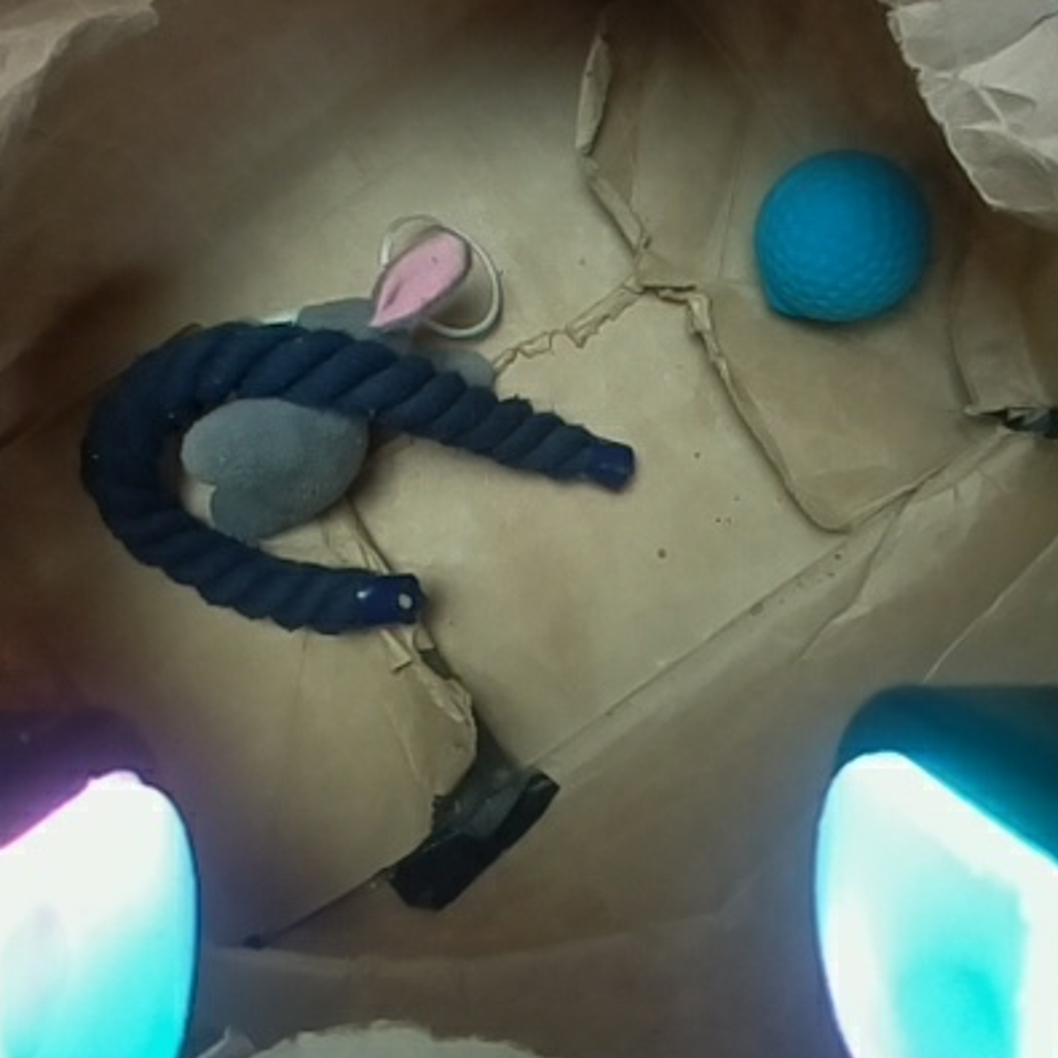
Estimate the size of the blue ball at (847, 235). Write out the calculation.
Actual span ~ 3.8 cm
Endpoints: (756, 235), (928, 235)
Span in the image = 928 - 756 = 172 px
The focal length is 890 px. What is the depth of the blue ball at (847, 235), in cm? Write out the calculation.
Depth = focal length * actual span / span in the image = 890 * 3.8 / 172 = 19.7 cm
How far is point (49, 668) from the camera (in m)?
0.235
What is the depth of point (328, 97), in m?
0.223
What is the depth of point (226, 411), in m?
0.188
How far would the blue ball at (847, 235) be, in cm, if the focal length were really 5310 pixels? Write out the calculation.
Depth = focal length * actual span / span in the image = 5310 * 3.8 / 172 = 117.3 cm
